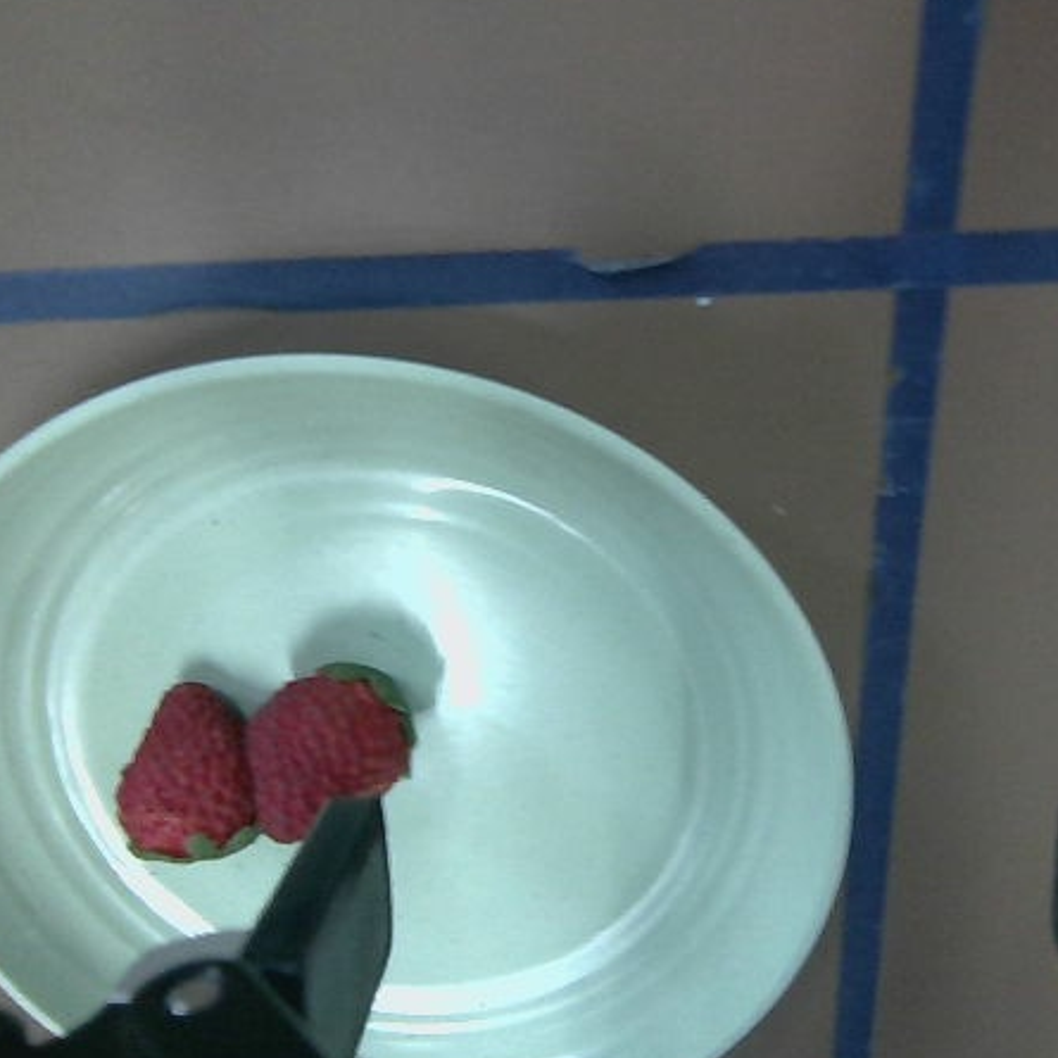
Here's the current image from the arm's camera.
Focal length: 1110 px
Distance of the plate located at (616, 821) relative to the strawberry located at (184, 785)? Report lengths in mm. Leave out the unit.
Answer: 91
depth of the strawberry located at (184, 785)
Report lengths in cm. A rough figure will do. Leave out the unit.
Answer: 22
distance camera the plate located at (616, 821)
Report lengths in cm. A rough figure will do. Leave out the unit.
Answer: 25
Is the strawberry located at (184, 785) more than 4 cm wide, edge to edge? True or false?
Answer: False
